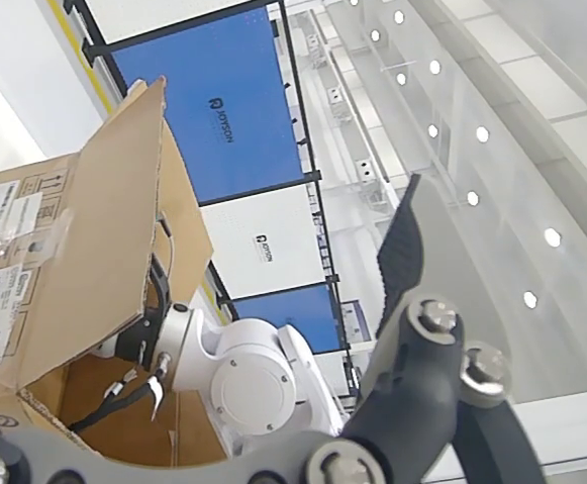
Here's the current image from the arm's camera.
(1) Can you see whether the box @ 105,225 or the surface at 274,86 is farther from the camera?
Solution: The surface at 274,86, I'd say.
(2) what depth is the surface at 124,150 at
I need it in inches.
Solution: Around 13.7 in.
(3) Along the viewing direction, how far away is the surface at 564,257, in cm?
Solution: It's about 607.9 cm away.
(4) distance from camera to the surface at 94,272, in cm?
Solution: It's 28.5 cm away.
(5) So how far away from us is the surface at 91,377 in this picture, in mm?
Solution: Close to 612 mm.
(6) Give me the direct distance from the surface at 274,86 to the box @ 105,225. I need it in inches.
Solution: It's about 108.4 in.
